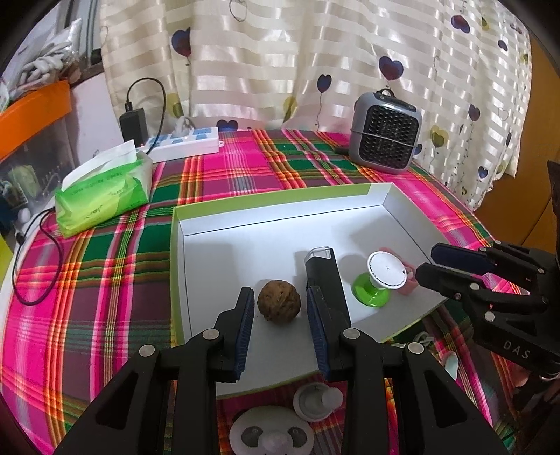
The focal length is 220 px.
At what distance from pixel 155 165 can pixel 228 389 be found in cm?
33.3

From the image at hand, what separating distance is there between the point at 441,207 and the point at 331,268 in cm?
28.2

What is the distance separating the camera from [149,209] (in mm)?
214

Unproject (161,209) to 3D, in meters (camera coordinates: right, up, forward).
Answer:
(-0.134, 0.032, 0.216)

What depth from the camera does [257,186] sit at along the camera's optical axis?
10.30 inches

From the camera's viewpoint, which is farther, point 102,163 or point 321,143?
point 321,143

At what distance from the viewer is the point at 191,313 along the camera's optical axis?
0.455ft

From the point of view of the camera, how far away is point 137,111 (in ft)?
0.823

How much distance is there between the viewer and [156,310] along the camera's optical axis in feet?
0.449

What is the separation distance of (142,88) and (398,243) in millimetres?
490

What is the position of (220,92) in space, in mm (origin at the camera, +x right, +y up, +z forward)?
(-113, 277, 333)

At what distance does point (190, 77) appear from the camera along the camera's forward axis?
11.48 inches

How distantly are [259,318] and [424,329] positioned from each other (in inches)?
5.42

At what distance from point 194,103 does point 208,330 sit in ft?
1.366

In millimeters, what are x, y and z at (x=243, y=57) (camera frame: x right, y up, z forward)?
(-68, 329, 287)

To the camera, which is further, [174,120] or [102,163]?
[174,120]

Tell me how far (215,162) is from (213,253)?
0.181 metres

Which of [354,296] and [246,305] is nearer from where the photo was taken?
[246,305]

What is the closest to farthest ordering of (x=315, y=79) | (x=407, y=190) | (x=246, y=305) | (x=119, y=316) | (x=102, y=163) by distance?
(x=246, y=305), (x=119, y=316), (x=102, y=163), (x=407, y=190), (x=315, y=79)

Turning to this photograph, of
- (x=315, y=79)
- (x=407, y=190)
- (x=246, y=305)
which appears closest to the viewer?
(x=246, y=305)

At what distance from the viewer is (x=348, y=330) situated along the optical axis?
0.078 metres

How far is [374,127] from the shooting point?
28.4 cm

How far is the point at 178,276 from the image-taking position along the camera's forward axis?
137 mm
